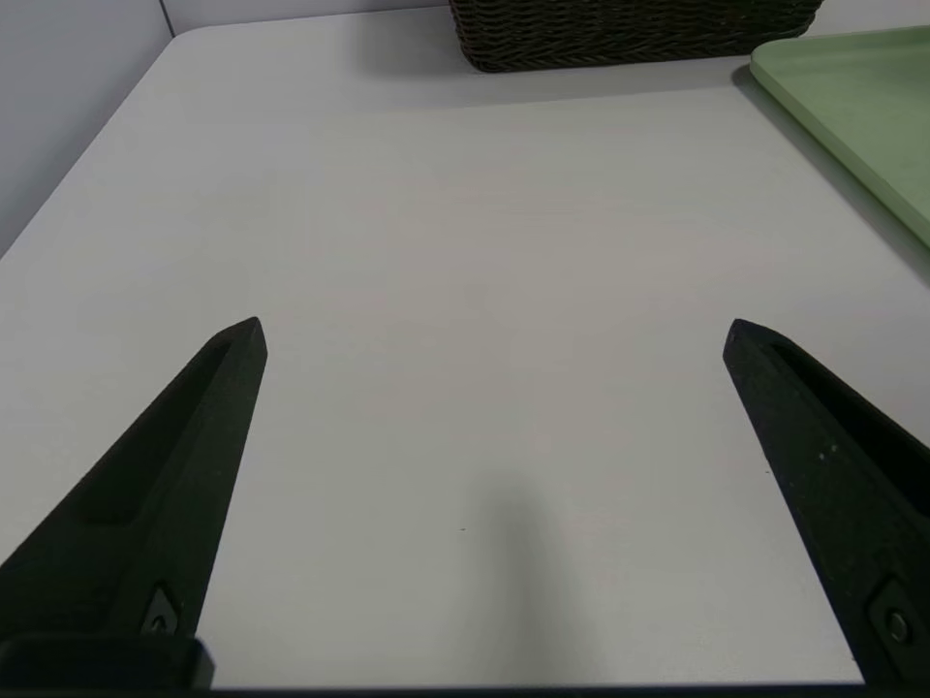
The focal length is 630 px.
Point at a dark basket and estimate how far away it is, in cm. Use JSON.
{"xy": [632, 34], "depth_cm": 41.4}
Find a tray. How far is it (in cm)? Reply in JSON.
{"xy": [924, 125], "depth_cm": 34.0}
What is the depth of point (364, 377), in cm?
24.4
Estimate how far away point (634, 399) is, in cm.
22.6
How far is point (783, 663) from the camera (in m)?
0.161
